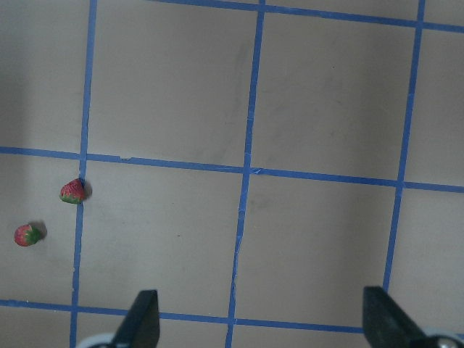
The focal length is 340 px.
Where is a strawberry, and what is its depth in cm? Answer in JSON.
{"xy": [71, 193], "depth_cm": 47.3}
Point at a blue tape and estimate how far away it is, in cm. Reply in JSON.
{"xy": [388, 273], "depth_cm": 52.4}
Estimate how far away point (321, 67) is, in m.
0.496
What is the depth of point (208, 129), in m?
0.499
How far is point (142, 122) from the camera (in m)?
0.496
